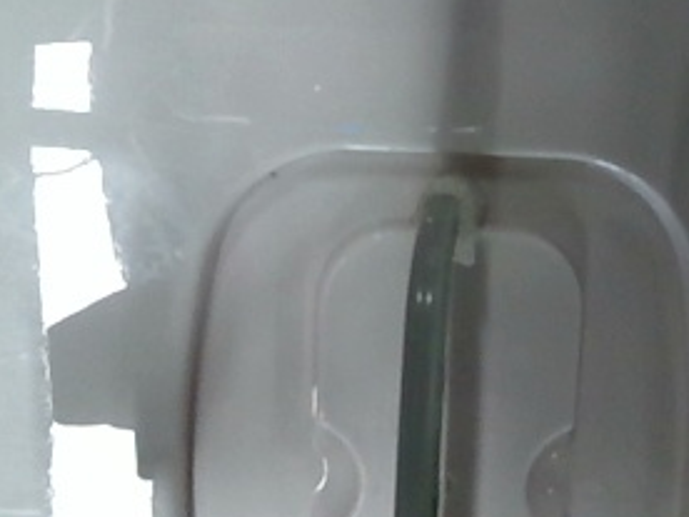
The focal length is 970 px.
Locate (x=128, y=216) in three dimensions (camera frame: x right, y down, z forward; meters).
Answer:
(-0.038, -0.008, 0.174)

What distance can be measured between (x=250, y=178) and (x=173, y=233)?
1.7 cm

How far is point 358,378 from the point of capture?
179 millimetres

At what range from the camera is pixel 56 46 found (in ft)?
0.55

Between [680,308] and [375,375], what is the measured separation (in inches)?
2.26

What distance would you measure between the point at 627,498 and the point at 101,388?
0.328 ft

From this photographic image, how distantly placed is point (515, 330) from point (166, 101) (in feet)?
0.24

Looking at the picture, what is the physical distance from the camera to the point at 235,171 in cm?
17.2

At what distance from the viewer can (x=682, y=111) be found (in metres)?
0.17

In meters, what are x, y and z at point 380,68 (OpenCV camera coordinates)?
(0.006, -0.033, 0.168)

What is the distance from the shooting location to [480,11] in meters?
0.17

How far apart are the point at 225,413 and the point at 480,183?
0.06m

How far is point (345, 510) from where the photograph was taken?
18.4 centimetres

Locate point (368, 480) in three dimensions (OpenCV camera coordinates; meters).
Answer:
(0.005, 0.041, 0.183)

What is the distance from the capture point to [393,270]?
0.573ft

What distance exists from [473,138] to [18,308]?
0.09 m

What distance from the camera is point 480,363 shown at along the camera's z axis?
0.583ft

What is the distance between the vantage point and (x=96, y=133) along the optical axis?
17.2 centimetres
